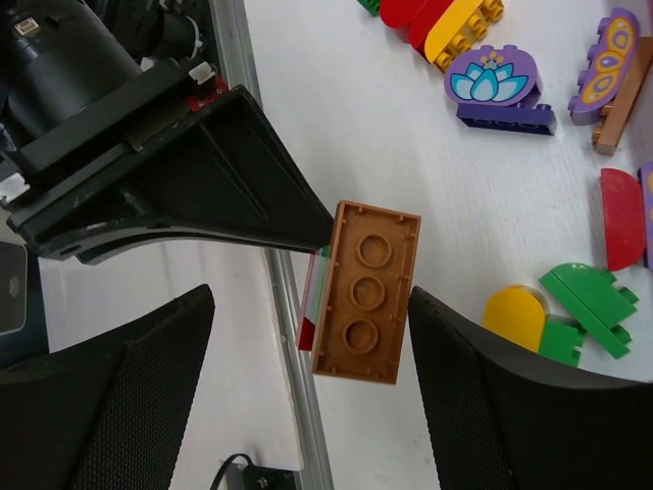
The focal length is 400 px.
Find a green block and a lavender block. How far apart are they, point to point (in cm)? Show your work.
Green block: pixel (563, 334), depth: about 25.6 cm
Lavender block: pixel (610, 56), depth: about 24.0 cm
Offset across the image: about 17.3 cm
Depth offset = 25.6 - 24.0 = 1.6 cm
Distance = sqrt(offset across the image^2 + depth offset^2) = sqrt(17.3^2 + 1.6^2) = 17.4 cm
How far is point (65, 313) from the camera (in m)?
0.738
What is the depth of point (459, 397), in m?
0.094
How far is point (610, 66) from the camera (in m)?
0.240
